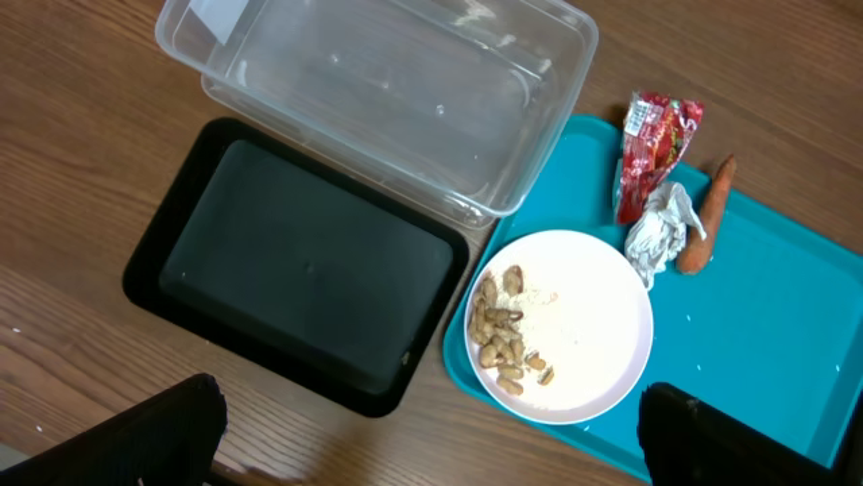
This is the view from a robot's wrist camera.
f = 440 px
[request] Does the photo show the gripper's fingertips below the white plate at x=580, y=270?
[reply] Yes
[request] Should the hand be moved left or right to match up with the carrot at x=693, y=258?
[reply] Right
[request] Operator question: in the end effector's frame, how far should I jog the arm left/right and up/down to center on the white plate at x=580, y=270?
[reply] Right: 14.8 cm and down: 14.4 cm
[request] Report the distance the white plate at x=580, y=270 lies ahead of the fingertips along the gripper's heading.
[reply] 31.2 cm
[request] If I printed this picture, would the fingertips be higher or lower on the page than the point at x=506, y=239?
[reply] Lower
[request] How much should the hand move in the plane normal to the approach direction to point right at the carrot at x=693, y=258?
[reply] Right: 26.0 cm and down: 13.0 cm
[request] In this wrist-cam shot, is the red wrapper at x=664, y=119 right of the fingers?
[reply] Yes
